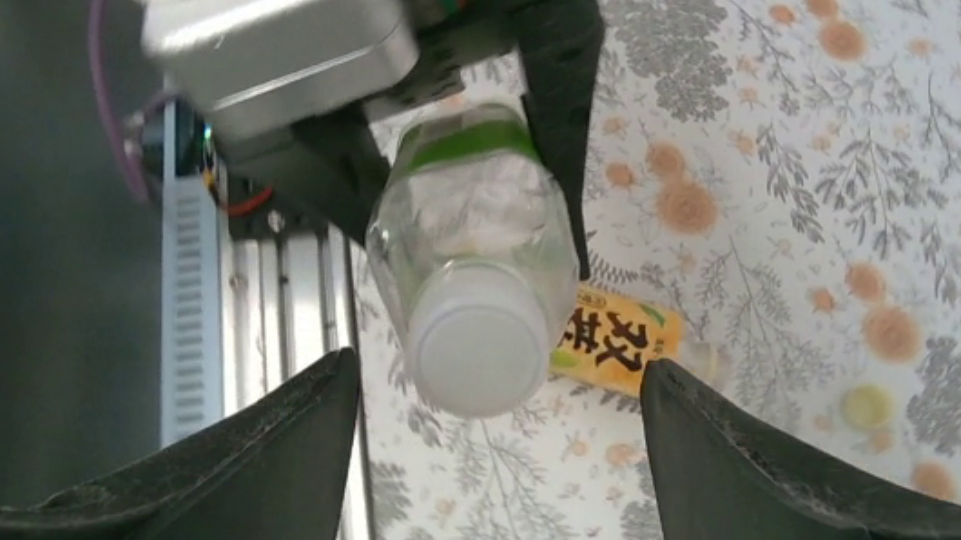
Does the white cap fit in 1.8 cm of space side to side? (yes/no)
No.
Roughly how far is the yellow label at pixel (615, 336) from the white cap at pixel (477, 327) in the actual scene, in centimetres?
29.5
